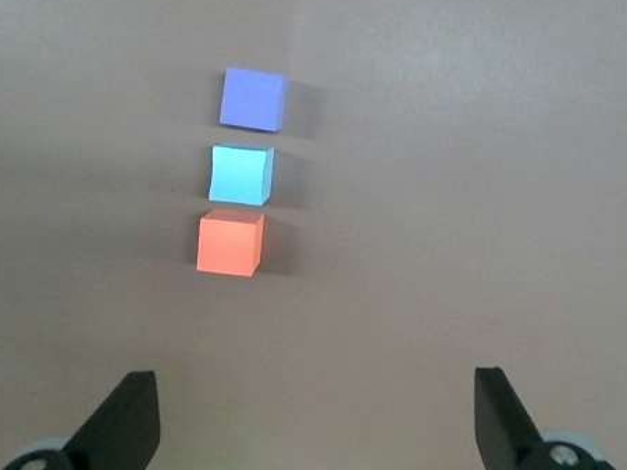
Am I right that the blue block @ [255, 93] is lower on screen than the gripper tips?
No
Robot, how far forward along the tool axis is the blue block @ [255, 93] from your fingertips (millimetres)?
420
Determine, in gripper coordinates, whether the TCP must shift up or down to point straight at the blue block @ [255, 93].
up
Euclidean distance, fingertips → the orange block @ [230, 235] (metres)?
0.448
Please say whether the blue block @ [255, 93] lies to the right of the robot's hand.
No
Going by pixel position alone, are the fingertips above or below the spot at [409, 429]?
Above
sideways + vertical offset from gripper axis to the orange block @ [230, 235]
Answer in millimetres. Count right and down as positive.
-120, 48
